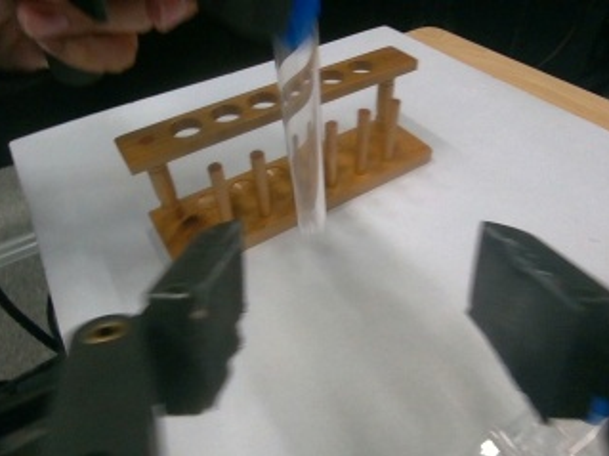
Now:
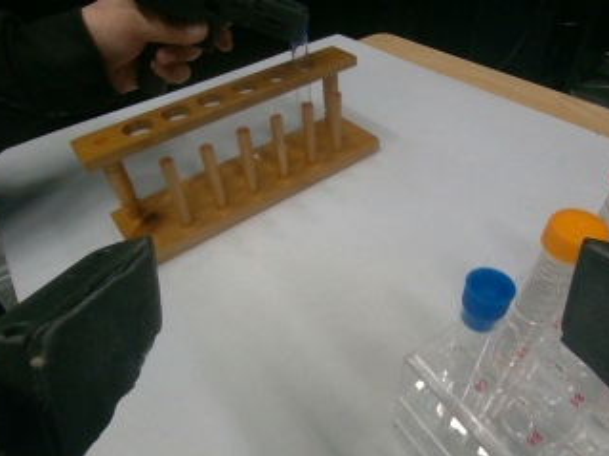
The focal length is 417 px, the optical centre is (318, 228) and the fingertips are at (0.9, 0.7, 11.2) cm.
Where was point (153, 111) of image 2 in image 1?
[201, 109]
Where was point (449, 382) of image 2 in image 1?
out of view
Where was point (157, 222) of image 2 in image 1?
[196, 226]
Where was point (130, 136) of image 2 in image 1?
[177, 137]
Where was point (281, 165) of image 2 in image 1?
[330, 173]
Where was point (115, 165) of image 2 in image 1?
[160, 166]
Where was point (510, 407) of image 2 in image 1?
out of view
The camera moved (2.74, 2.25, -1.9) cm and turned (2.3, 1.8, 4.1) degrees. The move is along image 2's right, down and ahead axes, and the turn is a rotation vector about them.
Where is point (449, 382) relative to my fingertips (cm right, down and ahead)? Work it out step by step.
In image 1: out of view, so can't triangulate
Depth by eye ≈ 16.5 cm
Right of the camera = (x - centre x) × depth / focal length = (449 - 318) × 16.5 / 417 = 5.2 cm
Down from the camera = (y - centre y) × depth / focal length = (382 - 228) × 16.5 / 417 = 6.1 cm
Offset = (right, down, depth) - fingertips = (5.2, 6.1, 16.5) - (0.9, 0.7, 11.2) = (4.3, 5.4, 5.3) cm
If I closed now, would that point be between the fingertips? no
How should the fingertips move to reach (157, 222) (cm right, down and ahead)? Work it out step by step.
In image 1: (196, 226)
Lens distortion: small
With the camera's turn undone = (196, 226) rotated by (-2.3, -1.8, -4.1) degrees = (182, 252)
Disparity in y = 252 - 222 = 30 px
Pixels from centre = 252 - 228 = 24 px
Depth = (focal length × move down - pixels from centre × move ahead) / disparity = (417 × 2.25 - 24 × (-1.9)) / 30 = (938.25 - (-45.6)) / 30 = 983.85 / 30 = 32.8 cm
Right of the camera = (x - centre x) × depth / focal length = (157 - 318) × 32.8 / 417 = -12.7 cm
Down from the camera = (y - centre y) × depth / focal length = (222 - 228) × 32.8 / 417 = -0.5 cm
Offset = (right, down, depth) - fingertips = (-12.7, -0.5, 32.8) - (0.9, 0.7, 11.2) = (-13.6, -1.2, 21.6) cm
If I closed now, would that point be between the fingertips? no
